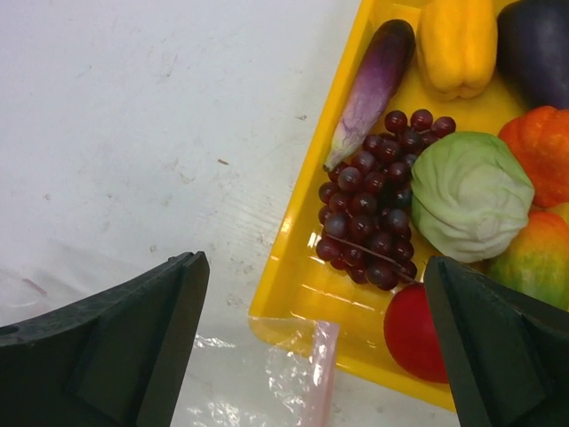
**Horizontally in the frame, is the slim purple eggplant @ <389, 53> to the right or left of the hand?**
right

**Locate the slim purple eggplant @ <389, 53> first; is the dark eggplant @ <546, 61> on its left or right side in the image?**
right

**in this photo, which way does the dark eggplant @ <546, 61> have to slide to end up at the yellow pepper: right or left?**
left

**Would the gripper's fingertips be short of the slim purple eggplant @ <389, 53> after a 4 inches push forward? Return a boolean.**
true

**Picture the gripper moving 6 inches forward the way it points: would its fingertips end up past the dark eggplant @ <546, 61>? Return a boolean.**
false

